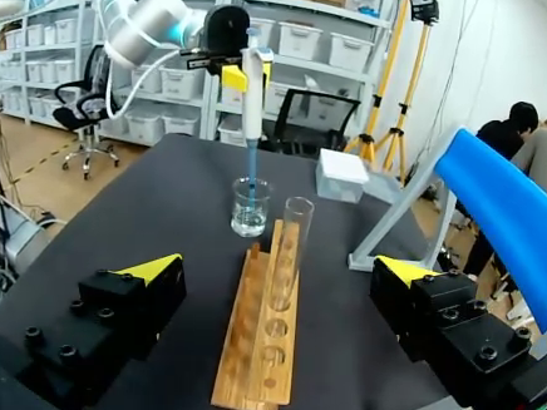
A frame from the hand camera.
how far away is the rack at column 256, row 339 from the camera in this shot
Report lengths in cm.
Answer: I'd estimate 21.6 centimetres.
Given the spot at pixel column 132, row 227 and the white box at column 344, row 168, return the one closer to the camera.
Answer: The spot at pixel column 132, row 227, it seems.
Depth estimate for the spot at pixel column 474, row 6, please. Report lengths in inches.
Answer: About 52.2 inches from the camera.
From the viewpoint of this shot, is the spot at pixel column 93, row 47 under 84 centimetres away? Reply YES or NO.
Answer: NO.
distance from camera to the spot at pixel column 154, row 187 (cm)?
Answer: It's about 51.2 centimetres away.
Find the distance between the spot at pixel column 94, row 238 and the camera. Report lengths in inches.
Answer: 14.4 inches.
